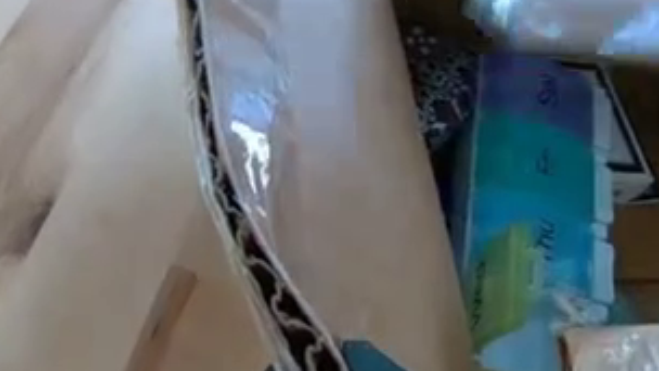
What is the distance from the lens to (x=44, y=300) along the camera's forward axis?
211mm

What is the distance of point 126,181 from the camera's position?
0.795 feet

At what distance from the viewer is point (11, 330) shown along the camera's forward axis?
203mm

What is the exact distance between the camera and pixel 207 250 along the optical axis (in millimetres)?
243

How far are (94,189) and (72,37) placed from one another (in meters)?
0.06

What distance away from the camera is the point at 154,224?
0.24 m

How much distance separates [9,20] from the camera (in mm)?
253

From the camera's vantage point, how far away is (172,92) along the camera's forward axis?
10.56 inches

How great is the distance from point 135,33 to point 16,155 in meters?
0.07

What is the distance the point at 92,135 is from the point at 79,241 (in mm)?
41

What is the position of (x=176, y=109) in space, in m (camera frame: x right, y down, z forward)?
(-0.058, -0.028, 0.265)

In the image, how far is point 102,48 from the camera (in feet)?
0.87

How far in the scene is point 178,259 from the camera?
23.7 centimetres

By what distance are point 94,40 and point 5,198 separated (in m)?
0.07

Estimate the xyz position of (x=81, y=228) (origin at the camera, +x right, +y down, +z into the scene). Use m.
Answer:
(-0.083, 0.014, 0.227)

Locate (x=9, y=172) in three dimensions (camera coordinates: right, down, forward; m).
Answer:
(-0.106, -0.004, 0.226)
